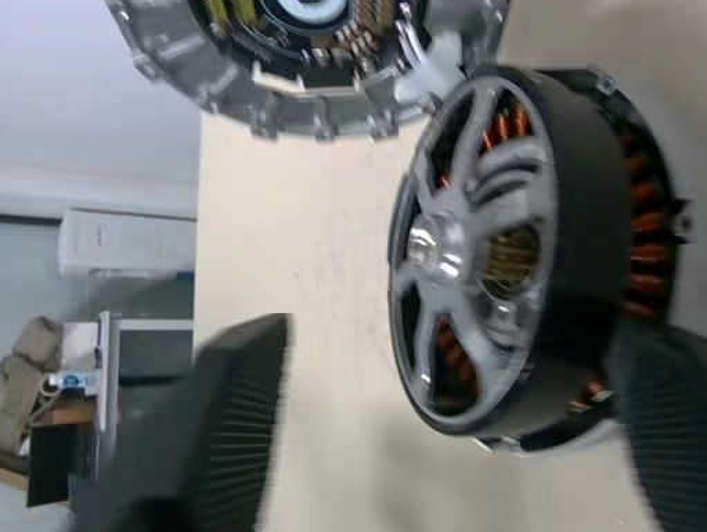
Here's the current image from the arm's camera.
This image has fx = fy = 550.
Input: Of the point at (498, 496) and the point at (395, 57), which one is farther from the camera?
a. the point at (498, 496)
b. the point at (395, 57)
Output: a
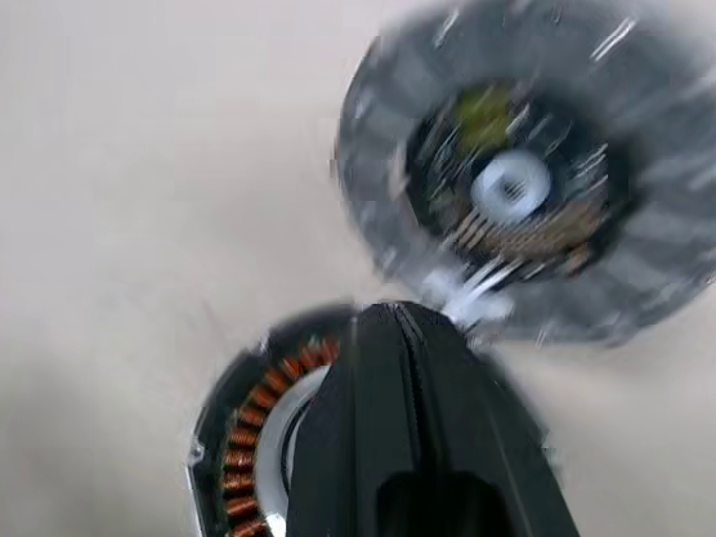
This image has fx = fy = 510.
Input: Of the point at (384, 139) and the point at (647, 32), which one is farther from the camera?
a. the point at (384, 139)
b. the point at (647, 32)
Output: a
